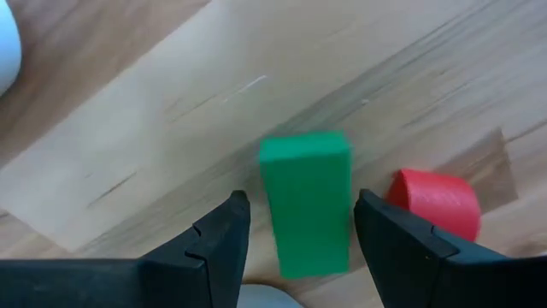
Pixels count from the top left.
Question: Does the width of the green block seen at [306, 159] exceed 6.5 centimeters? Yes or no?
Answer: no

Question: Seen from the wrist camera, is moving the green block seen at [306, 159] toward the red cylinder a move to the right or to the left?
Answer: right

